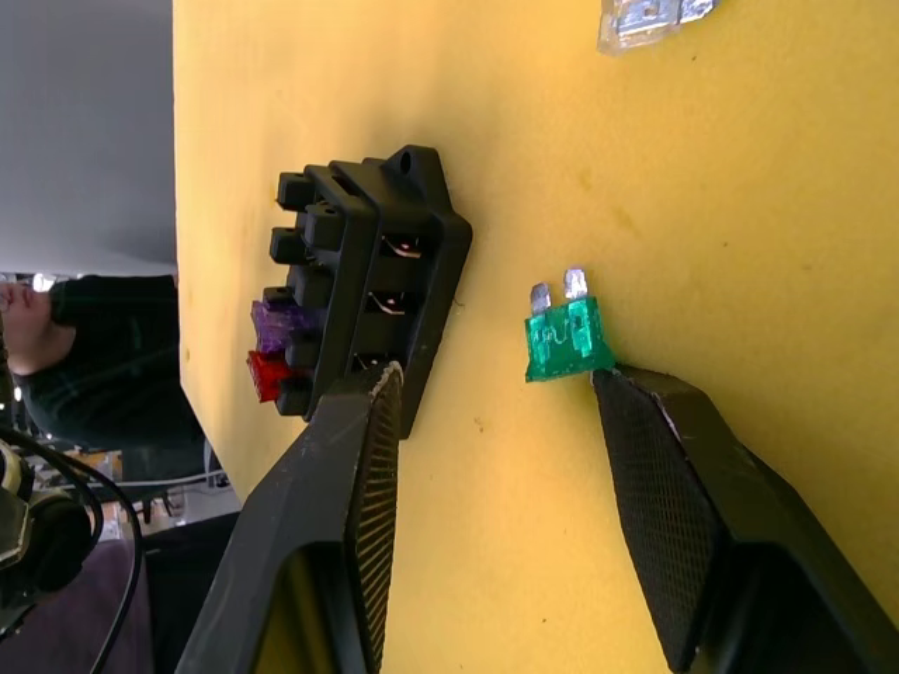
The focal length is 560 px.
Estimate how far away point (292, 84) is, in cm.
22.1
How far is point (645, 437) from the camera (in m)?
0.07
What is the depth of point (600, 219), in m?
0.10
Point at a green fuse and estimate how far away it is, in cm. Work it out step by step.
Pixel: (563, 346)
Opposite edges: (526, 330), (599, 317)
Apparent span = sqrt((599 - 526)^2 + (330 - 317)^2) = 74 px
Physical span: about 1.4 cm
Distance from the camera = focal length * physical span / apparent span = 560 * 1.4 / 74 = 10.6 cm
